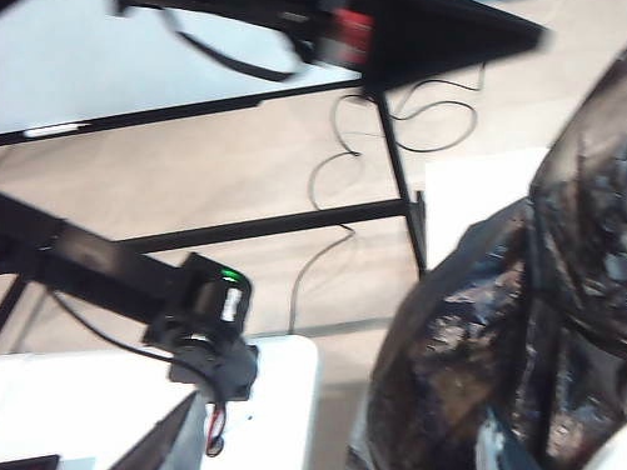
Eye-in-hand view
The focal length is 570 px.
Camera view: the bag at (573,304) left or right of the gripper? right
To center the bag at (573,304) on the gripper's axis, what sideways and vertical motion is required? 0.102 meters right / 0.129 meters down
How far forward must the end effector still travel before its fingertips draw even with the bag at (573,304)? 0.167 meters
